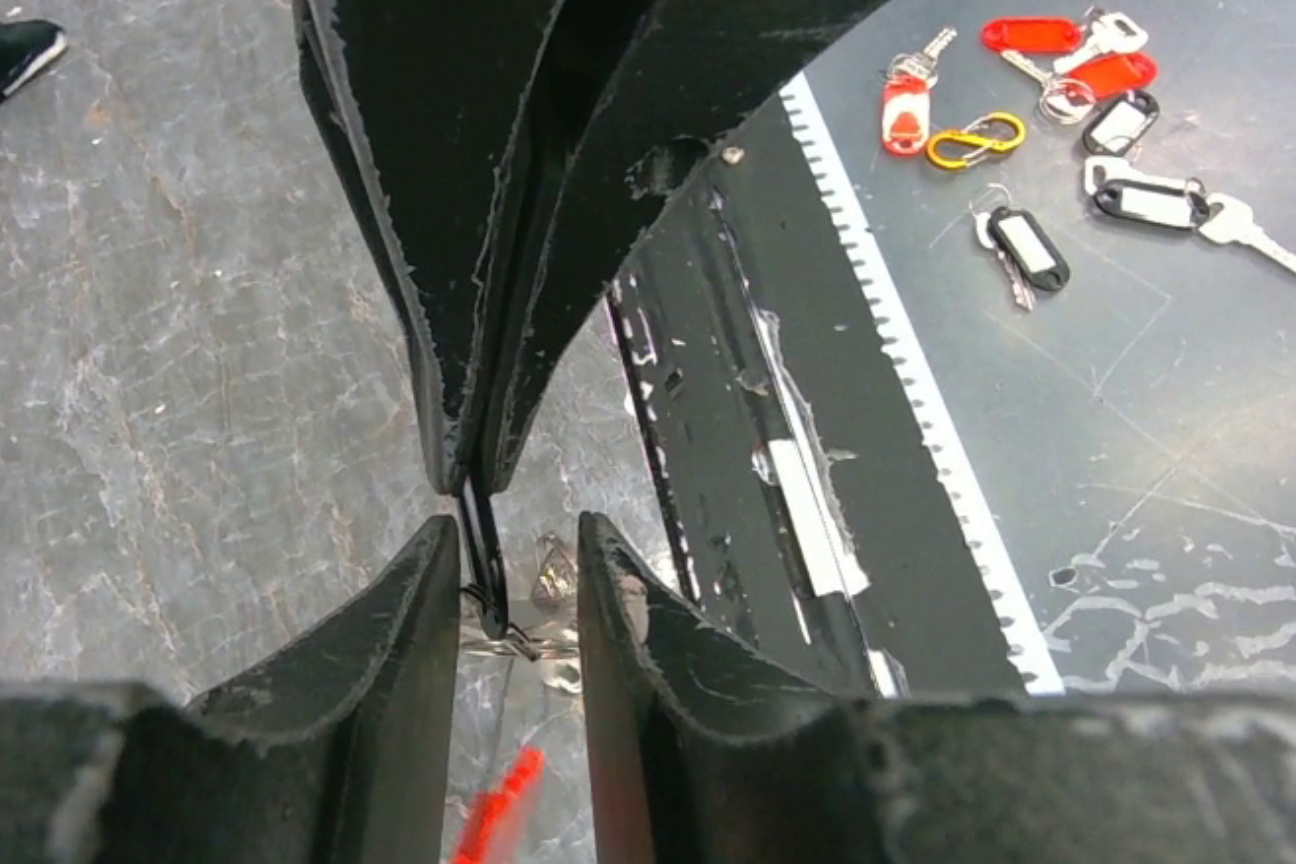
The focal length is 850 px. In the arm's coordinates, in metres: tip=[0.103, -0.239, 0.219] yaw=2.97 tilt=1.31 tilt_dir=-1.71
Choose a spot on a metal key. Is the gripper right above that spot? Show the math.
Metal key: pixel (1228, 229)
Going straight down, the gripper lands at: (594, 688)
Offset right in the picture ≈ 0.301 m
Offset up in the picture ≈ 0.195 m
Picture right, in the arm's axes = (cos(yaw), sin(yaw)) = (cos(2.97), sin(2.97)) = (-0.985, 0.171)
Picture up, in the arm's axes = (-sin(yaw), cos(yaw)) = (-0.171, -0.985)
Move = offset right * picture right + offset up * picture up = 0.301 * (-0.985, 0.171) + 0.195 * (-0.171, -0.985) = (-0.330, -0.141) m
New position = tip + move = (0.103, -0.239) + (-0.330, -0.141) = (-0.227, -0.380) m
Length of the move = sqrt((-0.330)^2 + (-0.141)^2) = 0.359 m
Lined up (within 0.02 m)? 0.359 >= 0.02, so no
